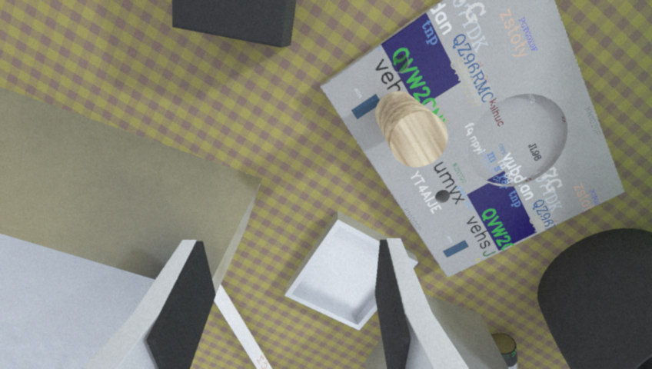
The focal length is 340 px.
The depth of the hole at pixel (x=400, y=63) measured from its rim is 4mm.
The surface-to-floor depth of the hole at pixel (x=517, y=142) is 3mm.
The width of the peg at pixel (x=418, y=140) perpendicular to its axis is 22mm.
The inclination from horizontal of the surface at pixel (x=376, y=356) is 90 degrees.
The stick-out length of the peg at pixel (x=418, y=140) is 51mm.
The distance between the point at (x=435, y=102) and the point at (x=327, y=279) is 134mm.
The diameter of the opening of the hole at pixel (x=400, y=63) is 9mm.
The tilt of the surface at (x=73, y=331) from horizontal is 0 degrees.
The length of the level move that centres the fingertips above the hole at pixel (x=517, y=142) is 112mm.
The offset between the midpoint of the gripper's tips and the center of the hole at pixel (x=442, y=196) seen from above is 78mm.
